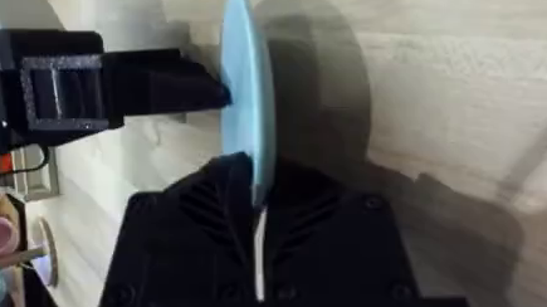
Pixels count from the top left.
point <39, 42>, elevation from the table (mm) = 89
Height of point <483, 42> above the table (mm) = 0
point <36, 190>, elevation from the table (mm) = 23
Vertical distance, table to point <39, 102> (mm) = 95
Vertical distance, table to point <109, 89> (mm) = 70
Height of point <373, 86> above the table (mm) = 0
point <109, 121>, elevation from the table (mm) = 71
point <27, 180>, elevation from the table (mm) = 32
